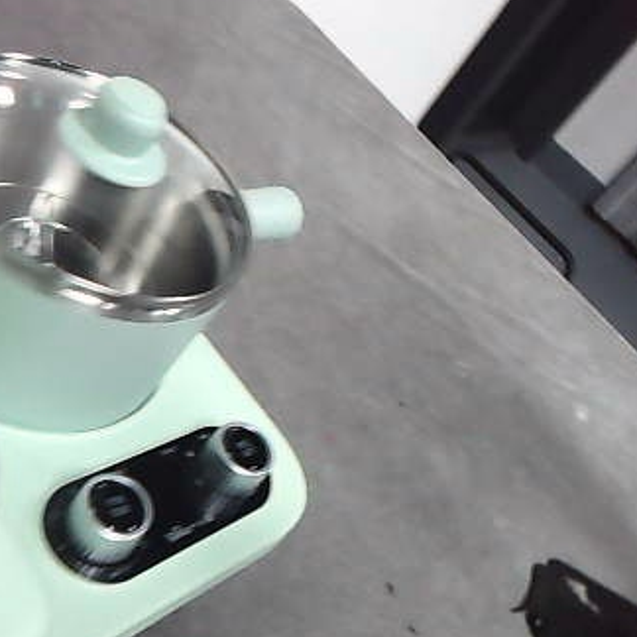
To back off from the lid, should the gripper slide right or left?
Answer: right
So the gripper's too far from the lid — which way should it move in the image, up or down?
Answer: up
